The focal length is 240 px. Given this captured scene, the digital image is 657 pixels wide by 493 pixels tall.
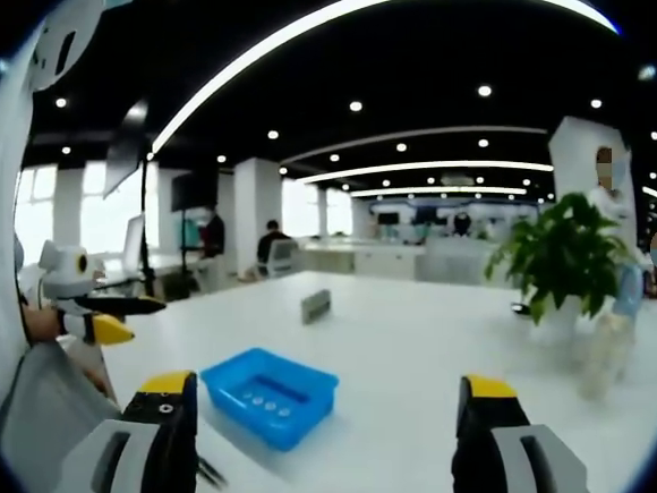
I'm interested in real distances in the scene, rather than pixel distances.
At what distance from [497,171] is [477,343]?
533.6 centimetres

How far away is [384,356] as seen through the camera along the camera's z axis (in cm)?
43.3

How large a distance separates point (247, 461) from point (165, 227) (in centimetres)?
447.6

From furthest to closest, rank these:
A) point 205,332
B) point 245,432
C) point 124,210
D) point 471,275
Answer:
1. point 124,210
2. point 471,275
3. point 205,332
4. point 245,432

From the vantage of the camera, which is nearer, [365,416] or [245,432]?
[245,432]

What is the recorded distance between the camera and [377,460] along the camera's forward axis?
7.21 inches

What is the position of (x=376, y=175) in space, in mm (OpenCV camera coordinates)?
(1065, -1592, 5116)

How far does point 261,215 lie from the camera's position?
4.06m

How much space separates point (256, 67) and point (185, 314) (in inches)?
100.59

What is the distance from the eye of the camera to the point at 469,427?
59 mm

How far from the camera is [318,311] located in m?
0.65

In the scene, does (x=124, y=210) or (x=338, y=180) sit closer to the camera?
(x=124, y=210)

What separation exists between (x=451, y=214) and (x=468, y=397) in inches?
214.22

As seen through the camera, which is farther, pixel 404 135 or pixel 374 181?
pixel 374 181

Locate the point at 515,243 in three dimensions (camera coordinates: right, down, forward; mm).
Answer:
(442, -16, 442)

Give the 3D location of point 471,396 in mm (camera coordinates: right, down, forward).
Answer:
(62, 63, 74)

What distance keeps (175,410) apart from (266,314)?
2.180ft

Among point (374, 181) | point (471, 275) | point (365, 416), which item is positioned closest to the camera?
point (365, 416)

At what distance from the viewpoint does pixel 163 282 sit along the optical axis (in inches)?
91.06

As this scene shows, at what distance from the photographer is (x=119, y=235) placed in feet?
9.18

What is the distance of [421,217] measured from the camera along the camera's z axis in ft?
16.34

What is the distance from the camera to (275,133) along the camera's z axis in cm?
354.5

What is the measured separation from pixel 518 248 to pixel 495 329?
21.9 cm
